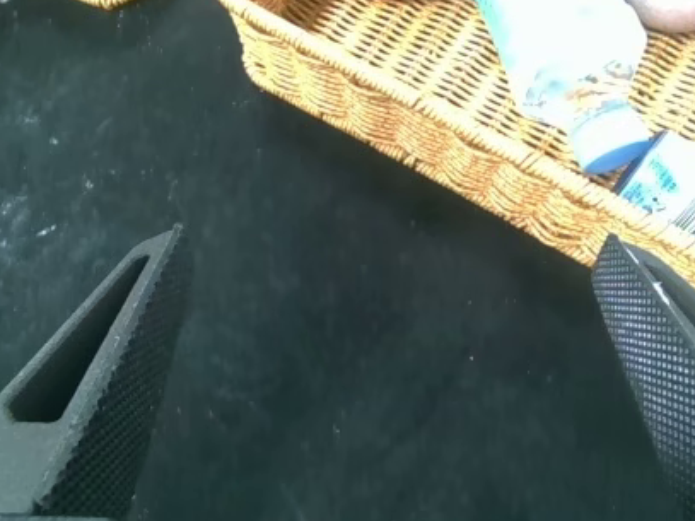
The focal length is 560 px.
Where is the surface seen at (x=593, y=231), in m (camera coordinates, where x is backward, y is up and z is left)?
(-0.256, 0.013, -0.114)

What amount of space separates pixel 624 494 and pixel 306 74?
0.849 feet

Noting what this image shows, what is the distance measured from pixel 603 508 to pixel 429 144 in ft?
0.629

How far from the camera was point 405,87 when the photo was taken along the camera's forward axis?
0.251 m

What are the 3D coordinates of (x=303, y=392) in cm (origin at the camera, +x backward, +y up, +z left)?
(-28.1, -6.7, 2.3)

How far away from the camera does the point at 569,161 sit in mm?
298

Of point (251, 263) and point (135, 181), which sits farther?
point (135, 181)

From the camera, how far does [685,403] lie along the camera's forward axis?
0.091m

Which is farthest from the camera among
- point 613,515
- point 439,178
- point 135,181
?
point 135,181

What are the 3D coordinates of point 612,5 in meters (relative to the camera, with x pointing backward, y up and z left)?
(-0.265, 0.121, -0.126)

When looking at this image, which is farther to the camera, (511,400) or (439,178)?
(439,178)

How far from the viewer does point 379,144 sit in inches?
12.27

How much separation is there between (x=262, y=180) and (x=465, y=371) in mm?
154

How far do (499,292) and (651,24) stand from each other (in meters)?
0.174

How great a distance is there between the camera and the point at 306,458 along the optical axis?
0.887ft

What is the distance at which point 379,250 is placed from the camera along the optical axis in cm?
30.1

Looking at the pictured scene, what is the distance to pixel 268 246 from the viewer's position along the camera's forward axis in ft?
1.007

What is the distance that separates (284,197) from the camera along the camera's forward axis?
31.6 centimetres

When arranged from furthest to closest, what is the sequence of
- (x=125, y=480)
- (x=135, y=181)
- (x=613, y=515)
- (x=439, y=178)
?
1. (x=135, y=181)
2. (x=439, y=178)
3. (x=613, y=515)
4. (x=125, y=480)

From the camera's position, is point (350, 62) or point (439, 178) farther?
point (439, 178)

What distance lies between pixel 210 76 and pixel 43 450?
1.014ft

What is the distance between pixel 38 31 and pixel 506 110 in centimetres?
30.4

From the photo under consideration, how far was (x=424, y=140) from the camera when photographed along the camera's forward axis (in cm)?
28.1
